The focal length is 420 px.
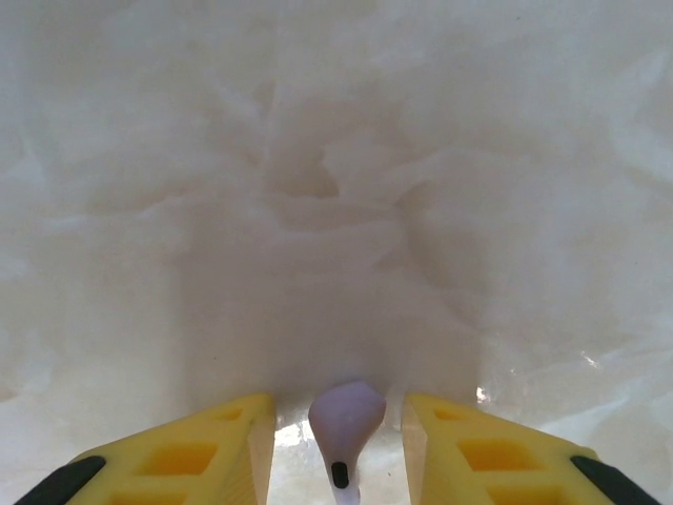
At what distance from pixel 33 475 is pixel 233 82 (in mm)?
103

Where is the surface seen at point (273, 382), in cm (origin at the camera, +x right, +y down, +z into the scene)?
(-1.4, 2.8, 9.3)

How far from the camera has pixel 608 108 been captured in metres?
0.079

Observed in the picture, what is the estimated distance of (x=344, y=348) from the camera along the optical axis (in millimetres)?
91

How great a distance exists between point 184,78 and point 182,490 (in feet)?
0.230

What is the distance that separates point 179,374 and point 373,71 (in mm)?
76

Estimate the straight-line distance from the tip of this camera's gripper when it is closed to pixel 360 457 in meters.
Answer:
0.013

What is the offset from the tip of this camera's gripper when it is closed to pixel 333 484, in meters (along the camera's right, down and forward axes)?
(-0.001, 0.012, -0.007)

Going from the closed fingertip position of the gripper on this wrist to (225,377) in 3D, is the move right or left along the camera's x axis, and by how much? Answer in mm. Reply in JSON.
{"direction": "left", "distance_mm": 26}

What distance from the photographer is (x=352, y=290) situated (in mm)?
88

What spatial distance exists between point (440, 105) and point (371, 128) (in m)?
0.014

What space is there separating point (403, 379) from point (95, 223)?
2.89 inches

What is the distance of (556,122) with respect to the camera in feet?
0.260

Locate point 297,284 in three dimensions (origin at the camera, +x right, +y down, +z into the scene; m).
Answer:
(-0.008, 0.006, 0.087)

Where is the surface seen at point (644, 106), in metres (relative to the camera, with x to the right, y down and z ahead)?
(0.059, -0.029, 0.079)

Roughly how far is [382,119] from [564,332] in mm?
60

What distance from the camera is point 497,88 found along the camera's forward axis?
0.078 meters

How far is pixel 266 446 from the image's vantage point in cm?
8.5

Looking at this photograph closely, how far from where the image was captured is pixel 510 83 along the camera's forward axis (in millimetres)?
78

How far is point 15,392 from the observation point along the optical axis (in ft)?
0.307

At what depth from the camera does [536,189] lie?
8.2cm
